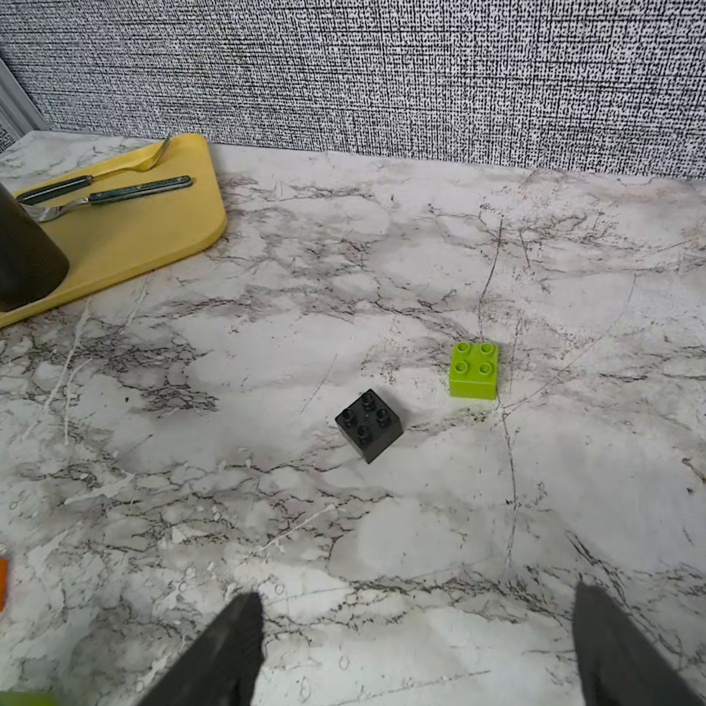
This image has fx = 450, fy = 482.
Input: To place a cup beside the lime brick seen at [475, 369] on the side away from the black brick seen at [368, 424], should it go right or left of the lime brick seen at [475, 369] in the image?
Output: Right.
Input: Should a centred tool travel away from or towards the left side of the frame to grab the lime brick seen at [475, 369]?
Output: Away from.
